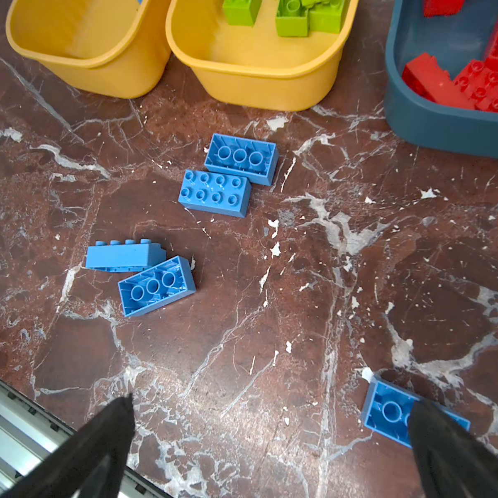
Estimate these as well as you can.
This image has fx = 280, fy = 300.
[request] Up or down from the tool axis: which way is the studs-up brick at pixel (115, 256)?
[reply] down
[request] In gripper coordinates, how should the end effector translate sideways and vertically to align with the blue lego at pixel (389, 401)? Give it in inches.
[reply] right by 3.6 in; down by 3.8 in
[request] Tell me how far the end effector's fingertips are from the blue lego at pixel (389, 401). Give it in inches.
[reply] 6.0 in
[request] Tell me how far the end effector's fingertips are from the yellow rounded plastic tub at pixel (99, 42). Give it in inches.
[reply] 17.3 in
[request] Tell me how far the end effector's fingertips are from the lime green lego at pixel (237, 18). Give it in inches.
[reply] 14.1 in
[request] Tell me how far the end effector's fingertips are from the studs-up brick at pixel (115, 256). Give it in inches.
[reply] 8.6 in
